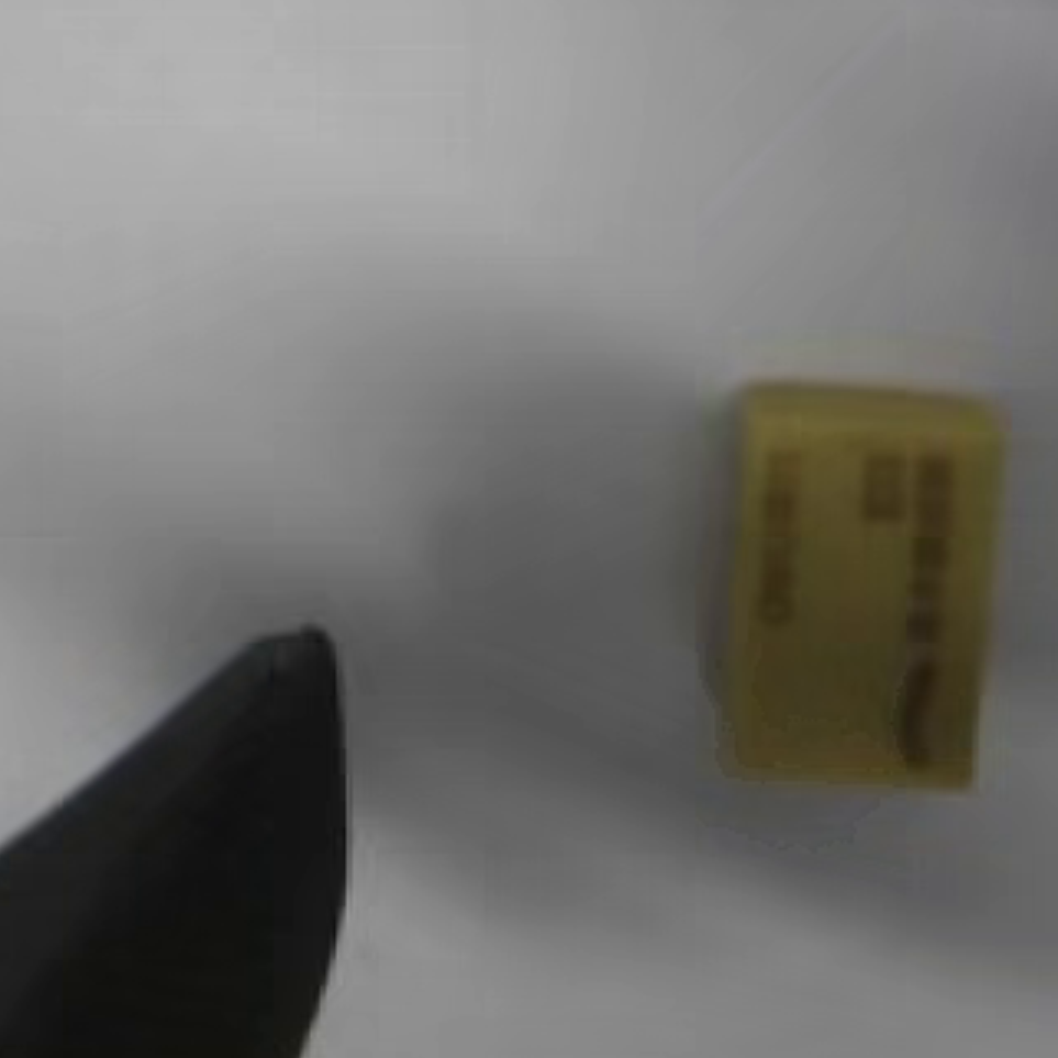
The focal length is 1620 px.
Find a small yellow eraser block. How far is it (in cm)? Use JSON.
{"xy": [868, 486], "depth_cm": 13.4}
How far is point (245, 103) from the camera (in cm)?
13.4
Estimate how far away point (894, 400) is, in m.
0.139
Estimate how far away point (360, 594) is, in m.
0.144
